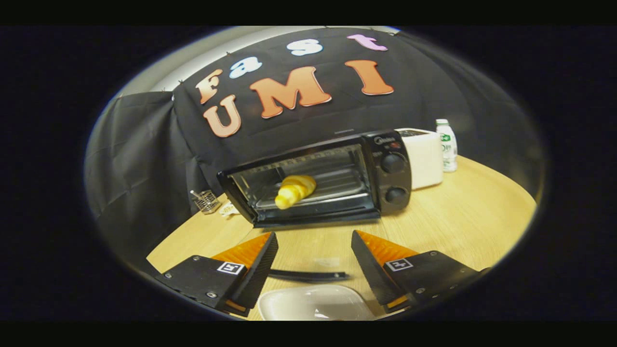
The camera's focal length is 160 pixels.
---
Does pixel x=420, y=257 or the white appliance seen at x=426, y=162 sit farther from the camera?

The white appliance seen at x=426, y=162.

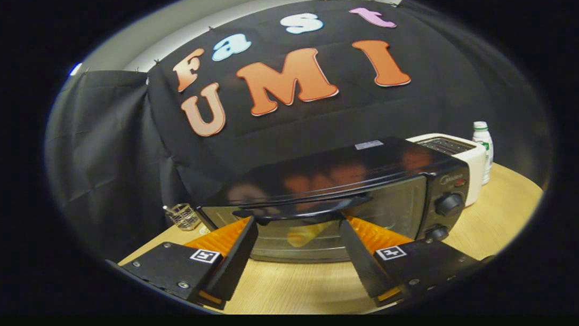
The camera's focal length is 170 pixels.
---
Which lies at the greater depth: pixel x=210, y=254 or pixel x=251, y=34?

Pixel x=251, y=34.

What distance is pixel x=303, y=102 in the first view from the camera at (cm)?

66.5 centimeters.

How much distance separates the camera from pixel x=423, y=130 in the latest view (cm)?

52.9 centimeters.

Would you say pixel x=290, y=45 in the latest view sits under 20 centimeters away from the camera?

No.

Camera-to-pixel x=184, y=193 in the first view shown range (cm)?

86.4 centimeters.

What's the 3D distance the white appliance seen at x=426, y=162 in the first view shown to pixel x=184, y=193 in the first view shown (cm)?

138.7 centimeters.

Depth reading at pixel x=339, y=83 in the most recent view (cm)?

55.4 centimeters.

